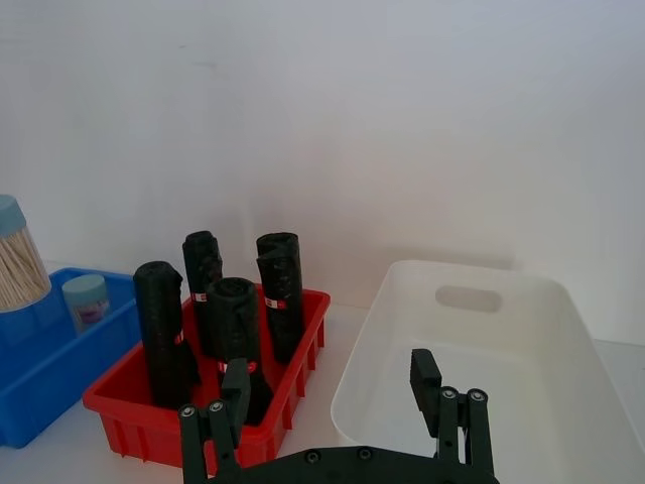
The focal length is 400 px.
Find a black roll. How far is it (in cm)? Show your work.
Pixel: (278, 249)
Edge pixels: (265, 299), (301, 296)
Size in the image = √((301 − 265)² + (299 − 296)²) = 36 px
Physical size ≈ 4.2 cm
Distance from the camera = focal length × physical size ÷ size in the image = 400 × 4.2 ÷ 36 = 46.7 cm
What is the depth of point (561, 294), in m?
0.428
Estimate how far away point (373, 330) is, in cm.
41.9
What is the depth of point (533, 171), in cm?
48.5
